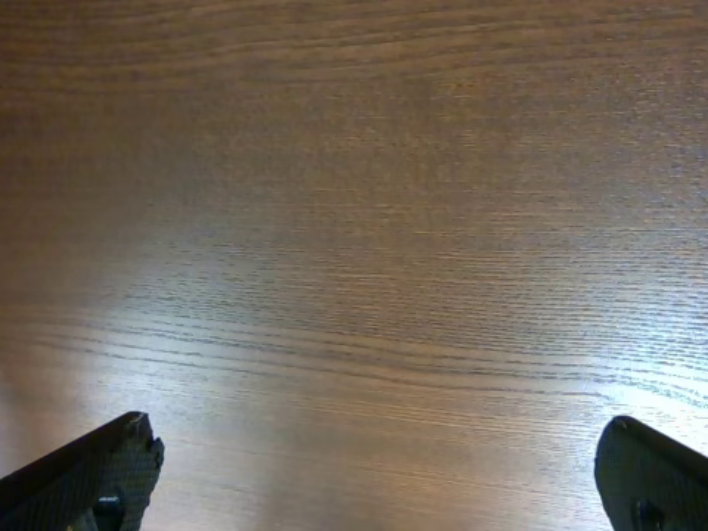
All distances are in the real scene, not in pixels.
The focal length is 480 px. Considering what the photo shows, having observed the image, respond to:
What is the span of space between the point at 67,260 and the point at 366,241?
0.646 feet

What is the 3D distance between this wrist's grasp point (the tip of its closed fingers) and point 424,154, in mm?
160

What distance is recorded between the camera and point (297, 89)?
229 mm

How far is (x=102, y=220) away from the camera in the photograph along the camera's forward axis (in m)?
0.290

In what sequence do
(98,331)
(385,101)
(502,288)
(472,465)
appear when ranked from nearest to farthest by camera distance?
(385,101), (502,288), (472,465), (98,331)

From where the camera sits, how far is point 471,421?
280 millimetres

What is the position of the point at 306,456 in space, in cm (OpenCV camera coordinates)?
(-3.2, 12.9, 32.5)

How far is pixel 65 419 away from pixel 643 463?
0.410 meters

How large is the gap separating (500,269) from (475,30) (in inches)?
4.38

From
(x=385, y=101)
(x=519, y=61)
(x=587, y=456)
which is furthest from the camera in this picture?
(x=587, y=456)

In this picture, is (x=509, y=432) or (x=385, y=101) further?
(x=509, y=432)

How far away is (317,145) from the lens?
0.238 metres

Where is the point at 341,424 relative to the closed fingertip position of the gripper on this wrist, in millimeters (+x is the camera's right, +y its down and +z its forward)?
(-12, 67, 211)

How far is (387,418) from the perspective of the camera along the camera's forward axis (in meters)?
0.295

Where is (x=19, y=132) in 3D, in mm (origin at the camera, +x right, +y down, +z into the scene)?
(-191, -77, 281)

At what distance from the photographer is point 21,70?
26.4cm

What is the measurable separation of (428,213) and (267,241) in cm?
9.0

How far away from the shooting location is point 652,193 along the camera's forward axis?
20.6cm

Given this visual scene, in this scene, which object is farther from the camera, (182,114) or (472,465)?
(472,465)

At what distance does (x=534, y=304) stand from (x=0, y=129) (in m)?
0.315

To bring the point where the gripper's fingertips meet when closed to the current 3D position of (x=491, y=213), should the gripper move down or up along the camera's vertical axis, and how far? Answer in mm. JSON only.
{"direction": "up", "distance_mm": 60}

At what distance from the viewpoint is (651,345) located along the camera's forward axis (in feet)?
0.766

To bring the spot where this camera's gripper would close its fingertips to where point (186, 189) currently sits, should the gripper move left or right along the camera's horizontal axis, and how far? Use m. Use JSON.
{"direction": "left", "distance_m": 0.096}

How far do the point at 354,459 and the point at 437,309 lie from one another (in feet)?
0.419

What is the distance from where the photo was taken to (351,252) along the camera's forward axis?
10.08 inches

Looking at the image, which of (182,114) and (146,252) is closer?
(182,114)

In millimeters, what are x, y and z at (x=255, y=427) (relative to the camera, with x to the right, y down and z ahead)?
(-66, 109, 326)
